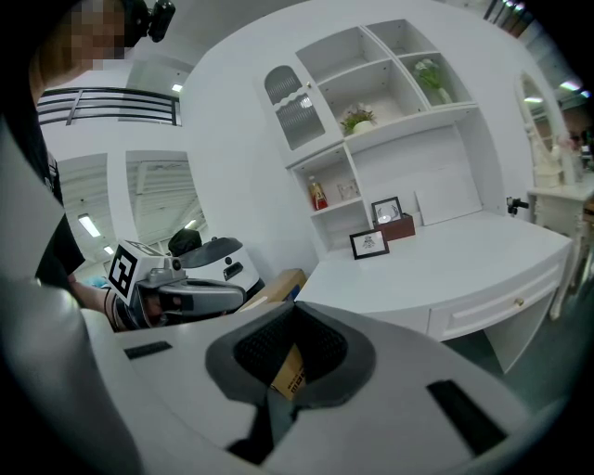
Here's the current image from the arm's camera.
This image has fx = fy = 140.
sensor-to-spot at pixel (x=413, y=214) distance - 64.8 centimetres
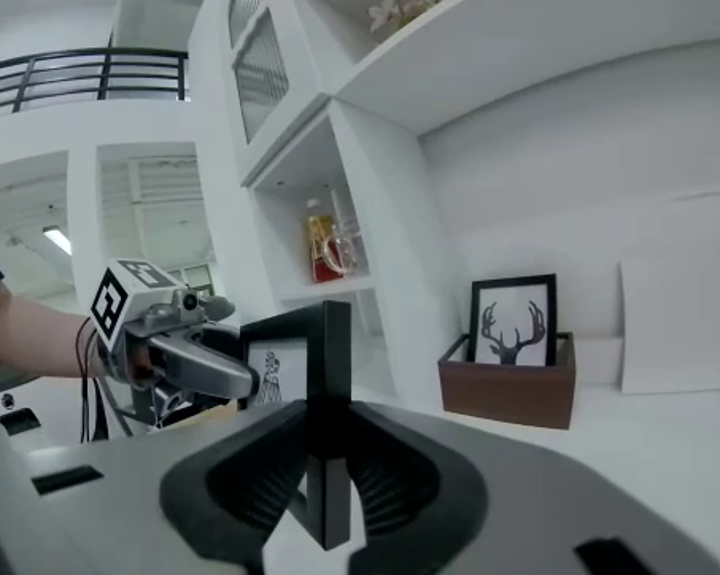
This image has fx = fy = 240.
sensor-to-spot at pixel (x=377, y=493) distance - 8.0 centimetres
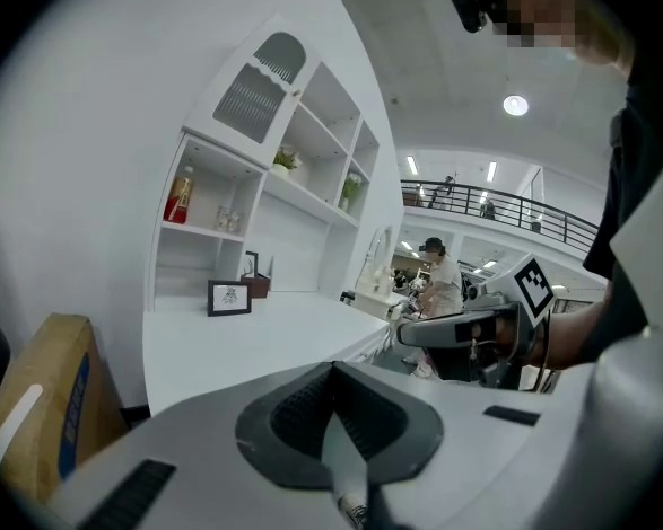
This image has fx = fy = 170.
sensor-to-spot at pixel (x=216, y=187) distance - 59.5 centimetres
